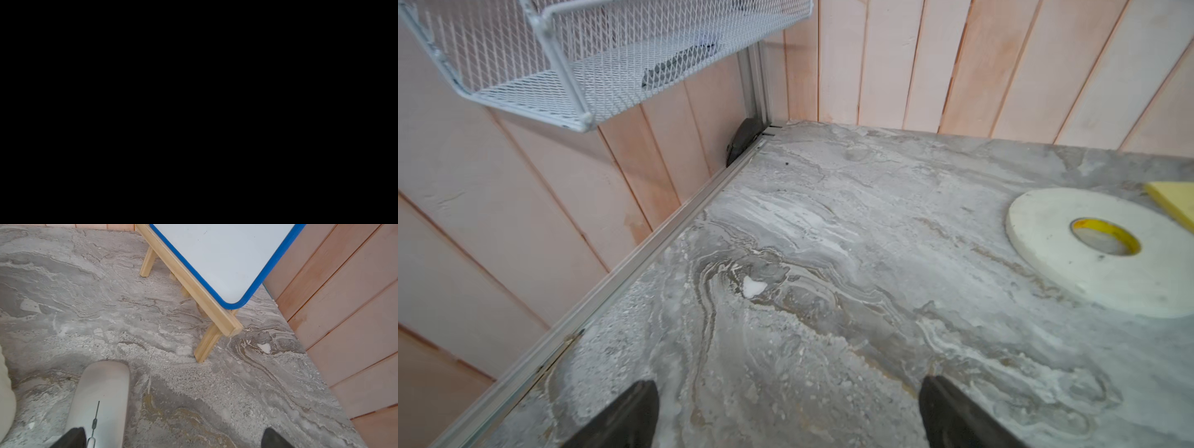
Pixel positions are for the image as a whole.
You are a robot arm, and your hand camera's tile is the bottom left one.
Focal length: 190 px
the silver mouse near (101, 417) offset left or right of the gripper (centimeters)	left: 8
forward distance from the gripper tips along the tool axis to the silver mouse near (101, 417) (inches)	3
